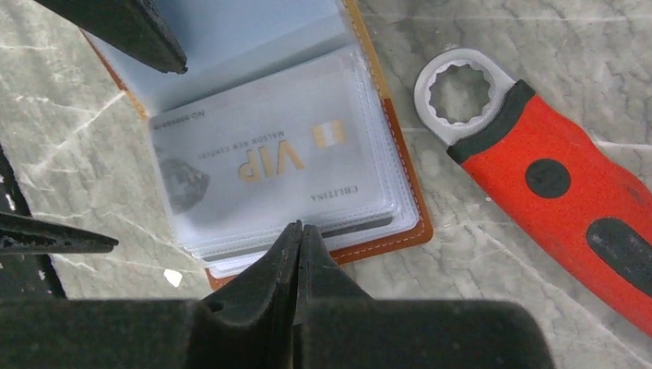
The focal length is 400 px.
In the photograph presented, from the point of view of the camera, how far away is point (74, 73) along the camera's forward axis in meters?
0.185

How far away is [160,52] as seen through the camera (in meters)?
0.134

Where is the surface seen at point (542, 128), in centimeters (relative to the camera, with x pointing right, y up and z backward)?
(7.0, 1.8, -13.0)

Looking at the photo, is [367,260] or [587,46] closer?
[587,46]

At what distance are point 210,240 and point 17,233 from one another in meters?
0.077

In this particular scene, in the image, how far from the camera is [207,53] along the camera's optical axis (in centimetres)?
14.9

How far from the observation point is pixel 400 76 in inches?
5.90

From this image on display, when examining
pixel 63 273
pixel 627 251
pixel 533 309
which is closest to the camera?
pixel 627 251

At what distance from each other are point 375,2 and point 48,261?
214mm

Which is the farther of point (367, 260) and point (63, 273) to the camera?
point (63, 273)

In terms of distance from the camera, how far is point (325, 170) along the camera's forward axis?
148 mm

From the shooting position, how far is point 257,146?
0.153 metres

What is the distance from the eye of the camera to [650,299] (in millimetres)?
131

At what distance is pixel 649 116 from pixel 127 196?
21.4 cm

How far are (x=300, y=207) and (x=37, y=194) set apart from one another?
0.152m

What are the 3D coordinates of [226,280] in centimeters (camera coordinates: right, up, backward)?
(-4.5, -4.4, -18.0)

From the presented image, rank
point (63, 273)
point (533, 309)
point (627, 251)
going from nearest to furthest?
point (627, 251) < point (533, 309) < point (63, 273)

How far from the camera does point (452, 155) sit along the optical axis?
0.142m

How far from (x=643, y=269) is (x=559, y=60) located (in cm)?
7.3

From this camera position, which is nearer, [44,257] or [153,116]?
[153,116]

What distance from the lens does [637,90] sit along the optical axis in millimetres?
133

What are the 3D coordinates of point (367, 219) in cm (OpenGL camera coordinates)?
(1.5, -1.3, -15.0)

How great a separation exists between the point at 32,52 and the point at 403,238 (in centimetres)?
19.5
